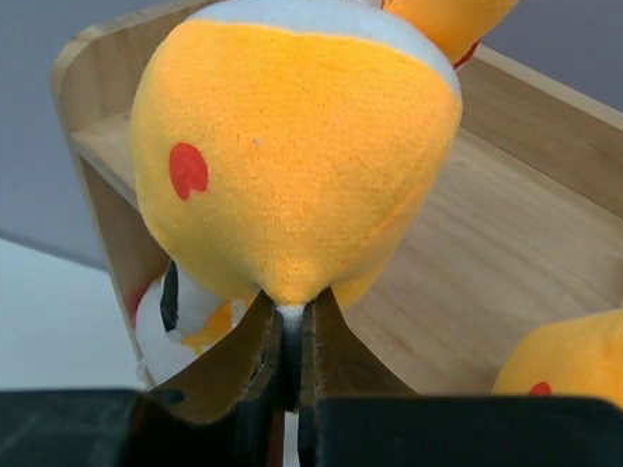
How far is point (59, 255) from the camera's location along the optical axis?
31.73 inches

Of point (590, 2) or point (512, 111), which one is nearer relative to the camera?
point (512, 111)

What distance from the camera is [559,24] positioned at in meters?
0.37

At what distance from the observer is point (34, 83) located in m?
0.57

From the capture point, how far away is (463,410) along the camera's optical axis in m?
0.03

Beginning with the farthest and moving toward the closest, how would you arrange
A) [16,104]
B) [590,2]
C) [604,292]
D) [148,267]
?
[16,104], [148,267], [590,2], [604,292]

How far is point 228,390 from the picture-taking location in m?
0.08

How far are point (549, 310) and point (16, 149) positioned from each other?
0.63 meters

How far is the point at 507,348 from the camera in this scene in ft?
0.80

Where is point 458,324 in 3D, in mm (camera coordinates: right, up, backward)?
(66, -41, -251)

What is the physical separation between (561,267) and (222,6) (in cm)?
21.6

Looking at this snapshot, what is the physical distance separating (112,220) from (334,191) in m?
0.30

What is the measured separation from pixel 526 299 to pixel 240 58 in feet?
0.63

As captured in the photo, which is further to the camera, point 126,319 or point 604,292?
point 126,319

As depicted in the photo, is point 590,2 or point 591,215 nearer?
point 591,215

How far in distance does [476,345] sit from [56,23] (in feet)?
1.57

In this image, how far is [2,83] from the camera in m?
0.59

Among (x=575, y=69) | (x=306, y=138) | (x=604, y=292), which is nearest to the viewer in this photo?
(x=306, y=138)

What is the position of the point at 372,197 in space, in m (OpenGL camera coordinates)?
(0.014, 0.008, -0.128)

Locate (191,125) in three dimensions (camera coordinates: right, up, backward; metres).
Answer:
(-0.028, 0.025, -0.130)

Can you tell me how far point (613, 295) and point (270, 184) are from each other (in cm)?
21.6

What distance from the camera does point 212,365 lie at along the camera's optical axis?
8.9 cm

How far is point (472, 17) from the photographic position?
145 millimetres
